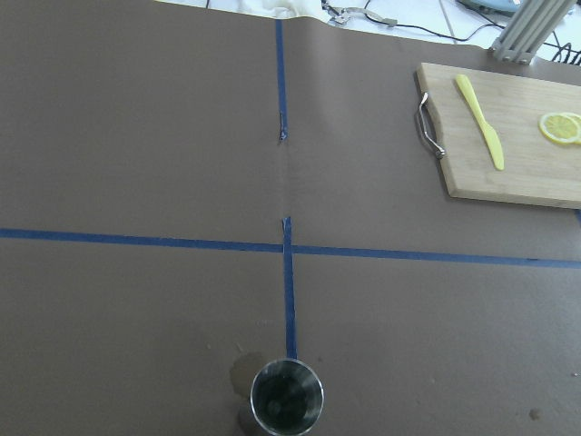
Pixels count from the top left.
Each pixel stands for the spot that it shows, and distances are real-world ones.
**Straight-line distance, point column 116, row 63 to point column 550, row 388?**
about 632 millimeters

**How do point column 443, row 113 and point column 163, row 379 compare, which is closer to the camera?**
point column 163, row 379

**At what distance from the camera does point column 116, row 63 appear?**
about 549 millimeters

**What is the depth value of point column 37, row 122?**
about 481 millimeters

**Is point column 295, row 46 or point column 138, row 103 the nearer one?**
point column 138, row 103

**I'm wondering how far point column 37, row 122 is from point column 295, row 46.**
about 363 millimeters

